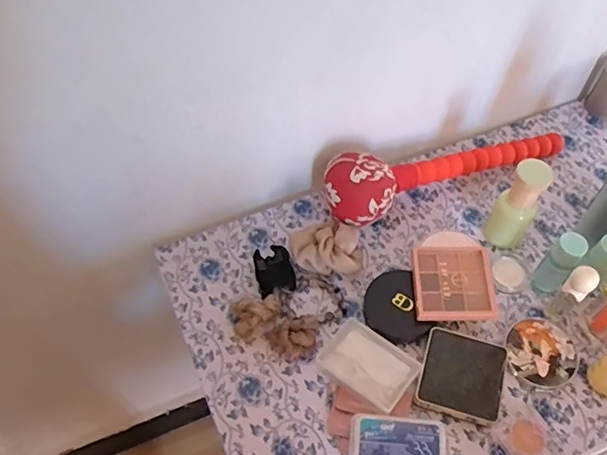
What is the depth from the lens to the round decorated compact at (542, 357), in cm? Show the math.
Opposite edges: (507, 353), (577, 353)
Real size parallel to the image plane ≈ 6.6 cm
Apparent size = 577 - 507 = 70 px
Focal length ≈ 520 px
Distance = focal length × real size / apparent size = 520 × 6.6 / 70 = 49.0 cm
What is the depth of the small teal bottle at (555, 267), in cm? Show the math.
Opposite edges: (580, 234), (536, 292)
Real size parallel to the image plane ≈ 7.0 cm
Apparent size = √((580 - 536)² + (292 - 234)²) = 73 px
Distance = focal length × real size / apparent size = 520 × 7.0 / 73 = 49.9 cm
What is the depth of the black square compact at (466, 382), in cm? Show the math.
Opposite edges: (422, 365), (503, 387)
Real size parallel to the image plane ≈ 7.5 cm
Apparent size = √((503 - 422)² + (387 - 365)²) = 84 px
Distance = focal length × real size / apparent size = 520 × 7.5 / 84 = 46.4 cm
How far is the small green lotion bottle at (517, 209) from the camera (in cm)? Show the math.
Opposite edges: (540, 159), (494, 248)
Real size parallel to the image plane ≈ 10.0 cm
Apparent size = √((540 - 494)² + (248 - 159)²) = 100 px
Distance = focal length × real size / apparent size = 520 × 10.0 / 100 = 52.0 cm
